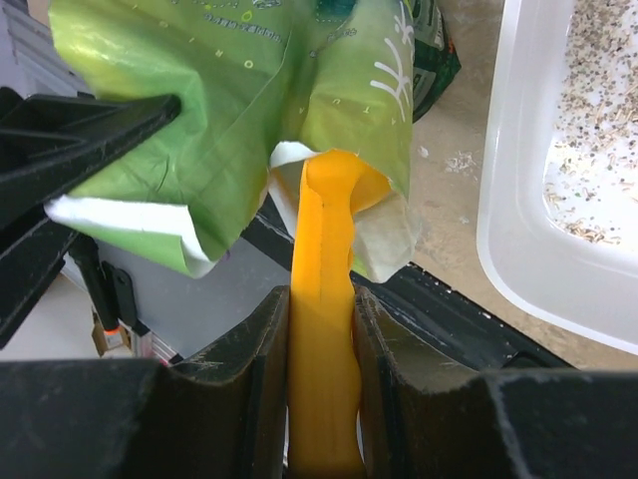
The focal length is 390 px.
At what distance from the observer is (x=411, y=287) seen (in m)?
0.414

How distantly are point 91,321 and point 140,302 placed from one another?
191.2 cm

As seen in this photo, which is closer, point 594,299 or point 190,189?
point 190,189

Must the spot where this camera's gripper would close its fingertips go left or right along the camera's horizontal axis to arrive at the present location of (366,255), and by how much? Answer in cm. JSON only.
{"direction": "right", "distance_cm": 2.1}

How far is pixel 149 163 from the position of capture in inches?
6.06

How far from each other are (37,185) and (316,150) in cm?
10.9

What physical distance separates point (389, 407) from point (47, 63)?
72.4cm

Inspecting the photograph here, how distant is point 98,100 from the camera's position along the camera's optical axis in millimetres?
175

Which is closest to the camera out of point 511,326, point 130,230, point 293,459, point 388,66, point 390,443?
point 390,443

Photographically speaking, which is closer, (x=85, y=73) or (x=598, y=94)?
(x=85, y=73)

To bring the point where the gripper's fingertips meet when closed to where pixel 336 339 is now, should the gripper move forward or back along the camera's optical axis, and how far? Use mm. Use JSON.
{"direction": "back", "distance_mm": 31}

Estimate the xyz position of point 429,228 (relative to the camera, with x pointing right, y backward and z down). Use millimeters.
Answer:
(98, -375, -17)

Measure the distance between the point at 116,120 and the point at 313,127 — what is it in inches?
3.27

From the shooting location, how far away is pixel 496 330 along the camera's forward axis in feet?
1.265

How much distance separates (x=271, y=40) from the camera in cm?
17.9

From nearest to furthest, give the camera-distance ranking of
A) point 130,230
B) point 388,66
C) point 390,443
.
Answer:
point 390,443, point 130,230, point 388,66

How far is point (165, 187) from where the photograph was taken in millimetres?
150

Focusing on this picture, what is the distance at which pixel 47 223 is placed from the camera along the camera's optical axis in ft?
0.524

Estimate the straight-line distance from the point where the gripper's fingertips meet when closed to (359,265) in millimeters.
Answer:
58

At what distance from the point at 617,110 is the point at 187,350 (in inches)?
29.32

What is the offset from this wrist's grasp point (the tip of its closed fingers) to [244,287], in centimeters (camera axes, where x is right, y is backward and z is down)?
(-11.6, -41.3, 4.3)

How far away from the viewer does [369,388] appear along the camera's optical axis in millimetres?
89

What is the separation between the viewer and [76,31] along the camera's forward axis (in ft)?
0.512

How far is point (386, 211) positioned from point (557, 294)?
0.176 meters

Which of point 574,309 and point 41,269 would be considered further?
point 574,309

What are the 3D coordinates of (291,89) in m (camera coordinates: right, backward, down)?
(-0.017, -0.185, -0.074)

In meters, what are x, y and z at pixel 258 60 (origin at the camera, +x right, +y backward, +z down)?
(-0.031, -0.175, -0.083)
